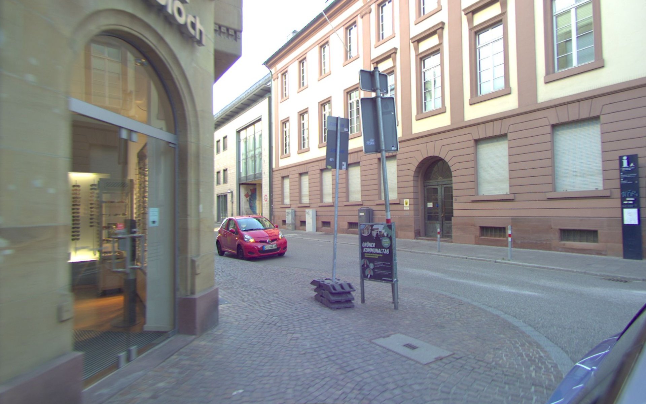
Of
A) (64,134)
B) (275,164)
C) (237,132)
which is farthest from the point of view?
(237,132)

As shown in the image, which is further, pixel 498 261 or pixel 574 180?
pixel 574 180

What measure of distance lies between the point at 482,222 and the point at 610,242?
385cm

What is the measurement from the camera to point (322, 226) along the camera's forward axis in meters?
21.9

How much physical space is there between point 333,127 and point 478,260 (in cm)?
702

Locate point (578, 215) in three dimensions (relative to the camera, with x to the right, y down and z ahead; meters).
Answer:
(8.16, 0.52, 10.50)

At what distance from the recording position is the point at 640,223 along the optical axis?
9130 millimetres

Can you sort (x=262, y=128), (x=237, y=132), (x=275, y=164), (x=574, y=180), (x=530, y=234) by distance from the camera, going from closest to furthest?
(x=574, y=180)
(x=530, y=234)
(x=275, y=164)
(x=262, y=128)
(x=237, y=132)

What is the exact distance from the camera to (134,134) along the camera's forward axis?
3301 millimetres

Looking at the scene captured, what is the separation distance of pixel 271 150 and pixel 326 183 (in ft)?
28.3

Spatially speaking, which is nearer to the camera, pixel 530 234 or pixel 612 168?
pixel 612 168

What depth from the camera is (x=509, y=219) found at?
479 inches

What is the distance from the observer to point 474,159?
43.7 ft

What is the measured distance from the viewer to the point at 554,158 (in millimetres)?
11035

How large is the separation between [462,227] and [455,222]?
14.2 inches

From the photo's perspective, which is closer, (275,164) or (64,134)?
(64,134)

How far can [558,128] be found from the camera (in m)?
11.1

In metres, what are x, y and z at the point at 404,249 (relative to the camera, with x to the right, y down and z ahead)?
(3.33, 1.92, 12.97)

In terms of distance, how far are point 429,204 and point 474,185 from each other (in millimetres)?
2892

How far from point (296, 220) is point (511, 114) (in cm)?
1579

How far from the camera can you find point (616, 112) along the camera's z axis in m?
9.73

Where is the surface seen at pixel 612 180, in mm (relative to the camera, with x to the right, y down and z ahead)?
(8636, -509, 9829)

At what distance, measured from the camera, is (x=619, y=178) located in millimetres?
9688
